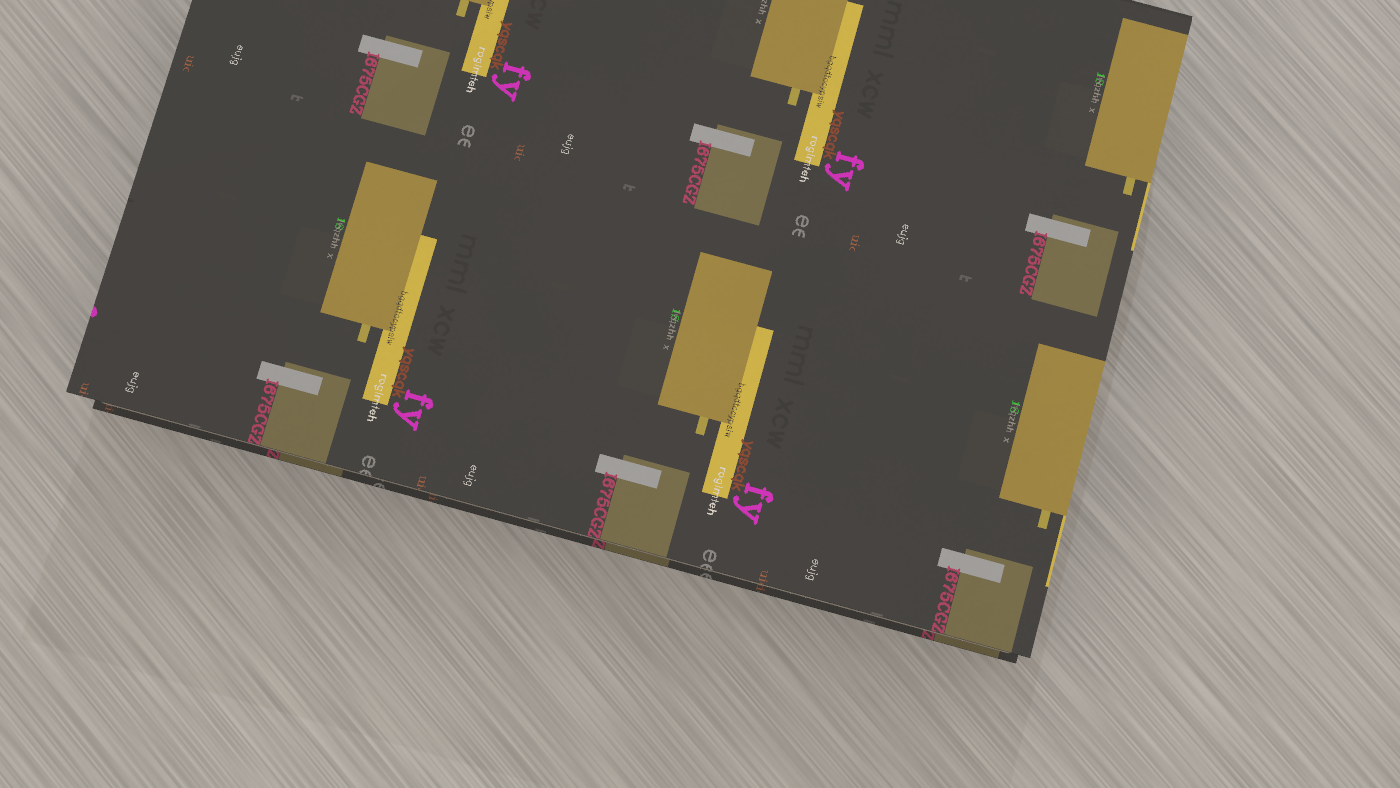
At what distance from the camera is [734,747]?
485mm

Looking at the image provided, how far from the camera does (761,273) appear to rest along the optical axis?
1.569 ft

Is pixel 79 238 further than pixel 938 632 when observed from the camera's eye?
Yes

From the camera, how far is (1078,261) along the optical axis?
0.479m

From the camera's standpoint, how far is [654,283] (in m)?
0.478

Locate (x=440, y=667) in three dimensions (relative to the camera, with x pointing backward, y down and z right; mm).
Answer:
(-488, 55, -52)

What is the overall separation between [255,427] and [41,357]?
2.20 inches

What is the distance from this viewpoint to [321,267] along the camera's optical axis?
478 mm

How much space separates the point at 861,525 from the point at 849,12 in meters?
0.103

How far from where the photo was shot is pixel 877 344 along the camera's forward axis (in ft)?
1.562

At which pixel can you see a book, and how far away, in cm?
(659, 273), 47.8 cm

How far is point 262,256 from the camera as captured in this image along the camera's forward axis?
18.85 inches

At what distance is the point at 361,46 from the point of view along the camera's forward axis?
486 millimetres

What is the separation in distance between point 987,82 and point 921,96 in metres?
0.013

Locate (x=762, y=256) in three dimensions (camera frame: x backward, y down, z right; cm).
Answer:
(-47.9, -2.7, 1.2)

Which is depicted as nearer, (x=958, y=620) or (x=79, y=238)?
(x=958, y=620)

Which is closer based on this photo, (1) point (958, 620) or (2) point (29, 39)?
(1) point (958, 620)

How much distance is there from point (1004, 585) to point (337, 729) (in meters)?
0.135
